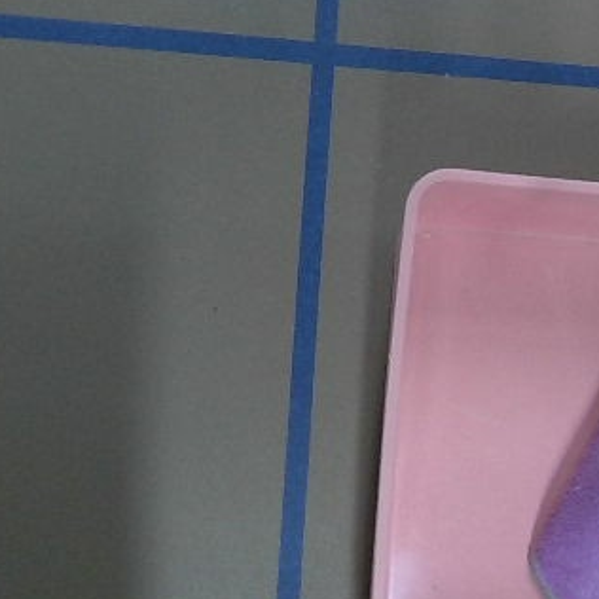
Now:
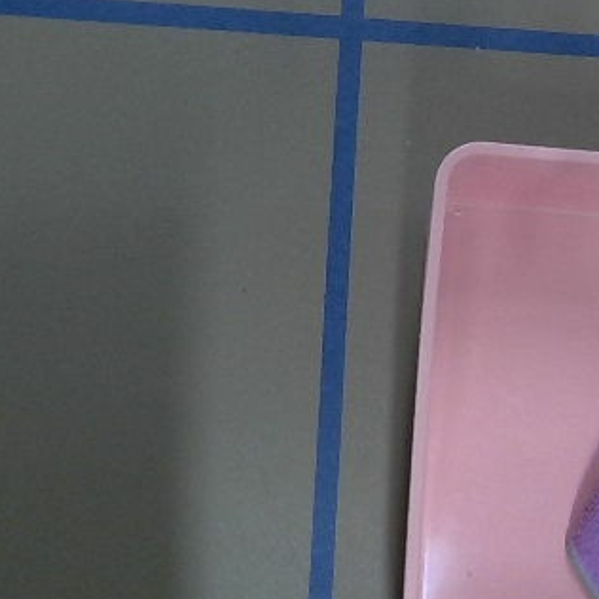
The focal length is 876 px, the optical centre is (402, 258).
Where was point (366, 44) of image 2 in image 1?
[338, 69]
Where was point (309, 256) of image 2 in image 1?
[281, 276]
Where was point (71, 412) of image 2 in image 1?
[41, 428]
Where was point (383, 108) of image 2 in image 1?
[355, 132]
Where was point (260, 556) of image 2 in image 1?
[229, 571]
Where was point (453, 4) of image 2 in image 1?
[423, 32]
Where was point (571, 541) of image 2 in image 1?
[533, 554]
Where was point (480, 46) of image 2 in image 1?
[449, 73]
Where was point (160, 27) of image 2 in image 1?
[135, 49]
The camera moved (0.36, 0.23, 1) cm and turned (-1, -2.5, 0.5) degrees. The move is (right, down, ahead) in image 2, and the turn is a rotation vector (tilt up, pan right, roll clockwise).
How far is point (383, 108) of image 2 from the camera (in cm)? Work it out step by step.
Match in image 1: (355, 132)
Lens distortion: small
With the camera's turn undone = (355, 132) rotated by (1, 2.5, -0.5) degrees = (392, 117)
Shift in x = 392 − 383 = 9 px, too small to triangulate
Depth by eye ≈ 38.6 cm
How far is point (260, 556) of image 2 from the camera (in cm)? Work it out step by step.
Match in image 1: (229, 571)
Lens distortion: small
With the camera's turn undone = (229, 571) rotated by (1, 2.5, -0.5) degrees = (272, 553)
Shift in x = 272 − 260 = 12 px
Pixels from centre = 272 − 402 = -130 px
Depth = (focal length × move right − pixels from centre × move ahead) ÷ shift = (876 × 0.36 − (-130) × 1) ÷ 12 = (315.36 − (-130)) ÷ 12 = 445.36 ÷ 12 = 37.1 cm
